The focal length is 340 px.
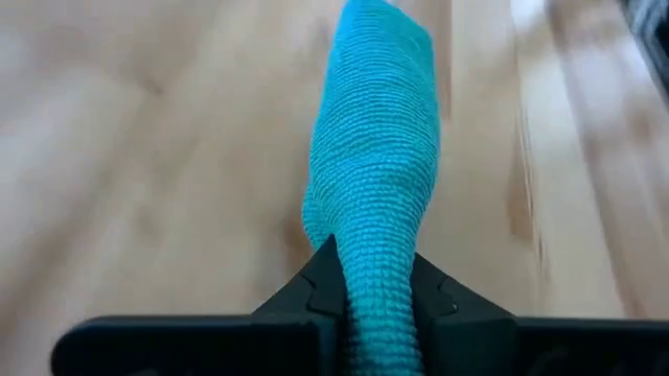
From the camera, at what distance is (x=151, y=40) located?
15.4 cm

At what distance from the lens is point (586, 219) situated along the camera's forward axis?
17.7 centimetres

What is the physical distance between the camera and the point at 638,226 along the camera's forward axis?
0.610 ft

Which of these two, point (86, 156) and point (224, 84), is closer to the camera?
point (86, 156)

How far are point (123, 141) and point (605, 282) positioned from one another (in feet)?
0.726

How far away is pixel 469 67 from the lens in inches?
8.38

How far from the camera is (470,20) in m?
0.238

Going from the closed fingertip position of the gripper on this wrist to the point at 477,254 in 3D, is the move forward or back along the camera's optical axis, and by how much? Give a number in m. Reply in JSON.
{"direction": "forward", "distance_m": 0.038}

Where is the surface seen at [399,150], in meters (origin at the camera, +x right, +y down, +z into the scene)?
(0.017, -0.011, 0.091)

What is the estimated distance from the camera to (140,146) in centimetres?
12.9

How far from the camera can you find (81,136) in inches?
4.89

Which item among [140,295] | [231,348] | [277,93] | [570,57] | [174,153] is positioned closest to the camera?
[231,348]

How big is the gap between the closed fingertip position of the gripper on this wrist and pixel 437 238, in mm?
49

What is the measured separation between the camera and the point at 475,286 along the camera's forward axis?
0.459 feet

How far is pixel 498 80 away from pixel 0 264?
0.250 meters

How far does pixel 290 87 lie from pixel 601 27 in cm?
29.6

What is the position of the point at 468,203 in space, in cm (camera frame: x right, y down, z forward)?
(6.2, 0.6, 16.0)

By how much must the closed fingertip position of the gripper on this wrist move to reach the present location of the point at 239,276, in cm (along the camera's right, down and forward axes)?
(-4.4, 1.0, 0.7)

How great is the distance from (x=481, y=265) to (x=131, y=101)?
16.2cm

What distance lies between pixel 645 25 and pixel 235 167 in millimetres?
370

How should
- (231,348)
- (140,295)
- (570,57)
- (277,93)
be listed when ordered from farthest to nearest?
(570,57)
(277,93)
(140,295)
(231,348)

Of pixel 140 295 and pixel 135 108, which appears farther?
pixel 135 108

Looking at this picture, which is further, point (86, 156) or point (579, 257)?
point (579, 257)

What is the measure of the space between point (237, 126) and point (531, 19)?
254 mm

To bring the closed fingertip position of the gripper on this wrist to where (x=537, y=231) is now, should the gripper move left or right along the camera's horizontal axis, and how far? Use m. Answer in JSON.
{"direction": "right", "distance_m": 0.088}

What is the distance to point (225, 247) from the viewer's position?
0.120m

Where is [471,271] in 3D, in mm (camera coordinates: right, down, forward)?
(57, 34, 143)
